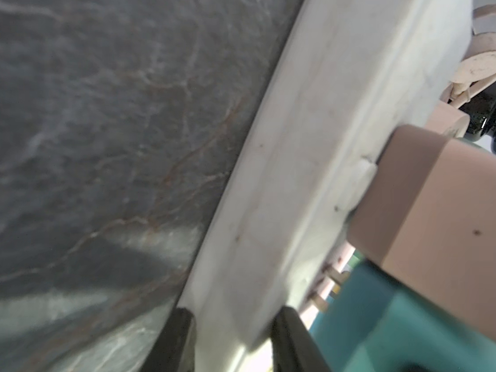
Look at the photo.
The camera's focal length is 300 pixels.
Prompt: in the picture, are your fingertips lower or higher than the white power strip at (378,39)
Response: lower

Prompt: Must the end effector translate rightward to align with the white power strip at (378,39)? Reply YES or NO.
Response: YES

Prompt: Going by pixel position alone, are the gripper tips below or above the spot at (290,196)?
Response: below

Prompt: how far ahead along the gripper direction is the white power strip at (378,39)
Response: 0.7 cm

